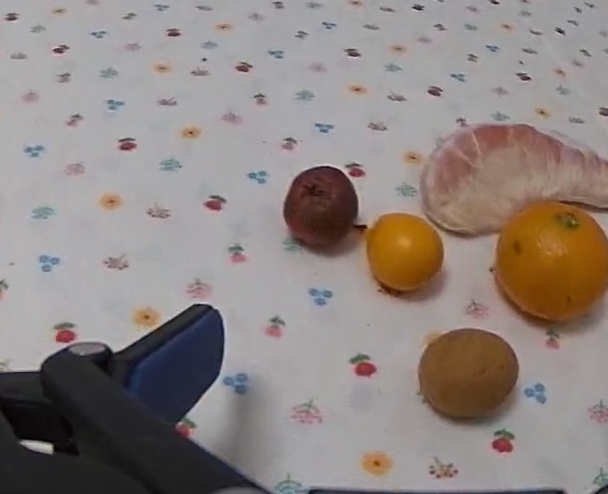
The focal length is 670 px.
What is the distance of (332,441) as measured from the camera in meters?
0.173

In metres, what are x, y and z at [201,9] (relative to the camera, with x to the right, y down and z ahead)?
(-0.055, -0.118, 0.320)

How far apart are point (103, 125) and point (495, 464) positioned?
18.5cm

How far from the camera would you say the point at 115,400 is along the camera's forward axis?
89 mm

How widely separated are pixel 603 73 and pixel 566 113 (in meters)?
0.059

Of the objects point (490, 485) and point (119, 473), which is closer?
point (119, 473)

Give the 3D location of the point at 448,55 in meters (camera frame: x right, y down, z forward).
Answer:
(0.071, -0.095, 0.316)

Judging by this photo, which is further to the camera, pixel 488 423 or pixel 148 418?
pixel 488 423

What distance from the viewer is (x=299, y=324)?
0.199 meters

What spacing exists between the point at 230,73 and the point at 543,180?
141mm

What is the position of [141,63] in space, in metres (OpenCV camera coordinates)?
(-0.074, -0.078, 0.281)

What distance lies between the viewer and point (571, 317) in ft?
0.648

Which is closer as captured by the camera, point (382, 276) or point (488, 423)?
point (488, 423)

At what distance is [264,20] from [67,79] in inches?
4.17

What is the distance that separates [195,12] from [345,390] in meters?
0.216

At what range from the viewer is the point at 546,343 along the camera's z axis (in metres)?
0.200

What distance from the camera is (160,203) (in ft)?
0.740

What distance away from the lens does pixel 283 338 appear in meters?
0.194

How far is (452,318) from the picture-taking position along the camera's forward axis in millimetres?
205

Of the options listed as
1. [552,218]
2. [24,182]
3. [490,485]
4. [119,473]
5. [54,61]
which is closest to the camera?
[119,473]

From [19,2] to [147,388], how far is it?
0.895ft

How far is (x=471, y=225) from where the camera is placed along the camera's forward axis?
226mm

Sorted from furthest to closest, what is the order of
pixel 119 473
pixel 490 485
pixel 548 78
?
1. pixel 548 78
2. pixel 490 485
3. pixel 119 473
